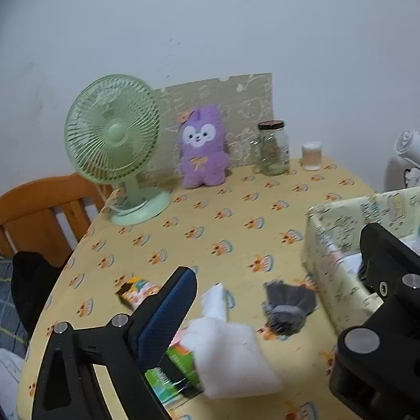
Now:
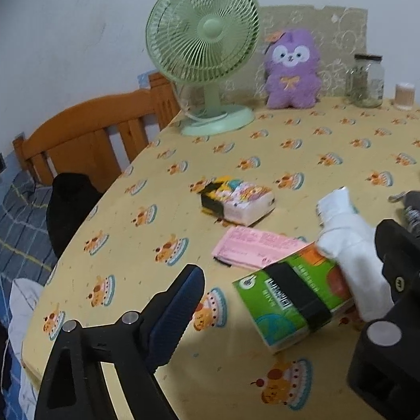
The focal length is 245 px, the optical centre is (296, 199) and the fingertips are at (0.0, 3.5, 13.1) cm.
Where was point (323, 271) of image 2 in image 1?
[189, 359]
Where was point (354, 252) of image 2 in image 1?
[199, 350]
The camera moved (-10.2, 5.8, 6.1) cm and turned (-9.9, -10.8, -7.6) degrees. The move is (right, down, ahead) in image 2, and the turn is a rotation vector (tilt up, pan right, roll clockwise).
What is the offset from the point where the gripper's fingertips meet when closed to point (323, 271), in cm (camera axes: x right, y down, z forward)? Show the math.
Same point in image 1: (189, 359)
Lens distortion: too large to triangulate
Depth by eye ≈ 16.3 cm
Right of the camera ≈ 1.9 cm
Down from the camera ≈ 4.9 cm
Offset = (right, down, depth) - fingertips = (1.9, 4.9, 16.3) - (0.0, 3.5, 13.1) = (1.9, 1.4, 3.2) cm
Is that point where the fingertips would close? no
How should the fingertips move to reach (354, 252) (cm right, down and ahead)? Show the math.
Same point in image 1: (199, 350)
Lens distortion: too large to triangulate
Depth by eye ≈ 15.1 cm
Right of the camera ≈ 3.7 cm
Down from the camera ≈ 3.4 cm
Offset = (right, down, depth) - fingertips = (3.7, 3.4, 15.1) - (0.0, 3.5, 13.1) = (3.7, -0.1, 2.0) cm
Is that point where the fingertips would close? no
